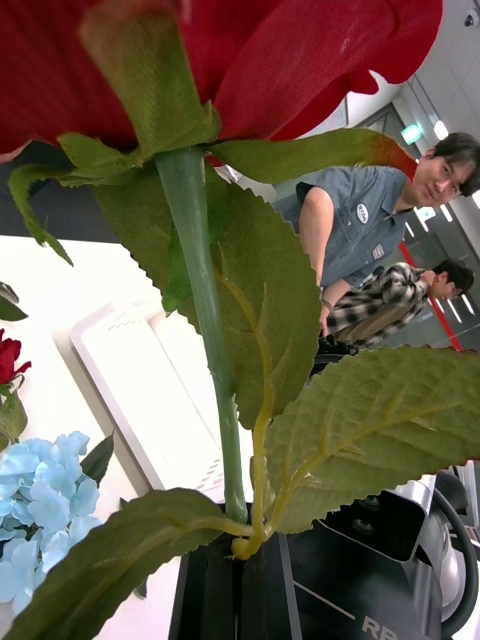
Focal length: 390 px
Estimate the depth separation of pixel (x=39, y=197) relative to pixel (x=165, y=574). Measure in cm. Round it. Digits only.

141

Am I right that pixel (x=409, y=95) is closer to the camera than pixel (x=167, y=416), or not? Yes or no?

No

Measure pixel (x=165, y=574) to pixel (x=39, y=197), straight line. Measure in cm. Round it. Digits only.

195

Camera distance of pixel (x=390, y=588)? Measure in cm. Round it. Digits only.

17

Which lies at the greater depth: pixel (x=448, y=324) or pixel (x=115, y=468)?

pixel (x=448, y=324)

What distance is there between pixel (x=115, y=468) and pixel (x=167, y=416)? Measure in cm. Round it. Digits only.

17

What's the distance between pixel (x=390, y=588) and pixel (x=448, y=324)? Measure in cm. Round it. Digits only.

554

